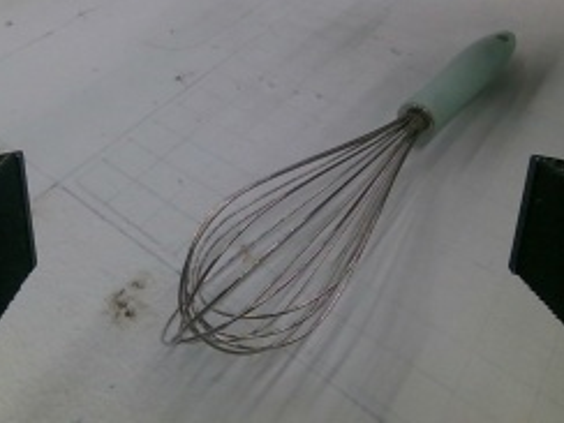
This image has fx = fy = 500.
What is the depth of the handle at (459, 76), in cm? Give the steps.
Actual size: about 2.2 cm
Edges: (449, 65), (475, 94)
Size in the image = sqrt((475 - 449)^2 + (94 - 65)^2) = 39 px
Depth = focal length * actual size / size in the image = 500 * 2.2 / 39 = 28.2 cm
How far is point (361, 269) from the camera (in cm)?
22.1
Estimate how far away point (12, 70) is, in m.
0.34
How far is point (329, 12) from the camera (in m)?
0.38
